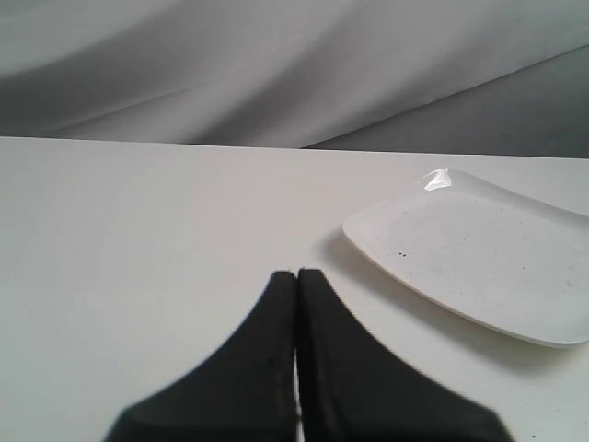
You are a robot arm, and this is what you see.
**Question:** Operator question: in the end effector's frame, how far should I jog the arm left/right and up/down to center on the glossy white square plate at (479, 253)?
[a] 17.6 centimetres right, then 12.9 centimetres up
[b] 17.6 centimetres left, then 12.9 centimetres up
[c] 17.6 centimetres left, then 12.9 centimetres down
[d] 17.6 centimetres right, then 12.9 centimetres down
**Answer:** d

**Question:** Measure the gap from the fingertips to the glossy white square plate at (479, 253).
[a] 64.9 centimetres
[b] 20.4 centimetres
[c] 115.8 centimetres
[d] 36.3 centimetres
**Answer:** d

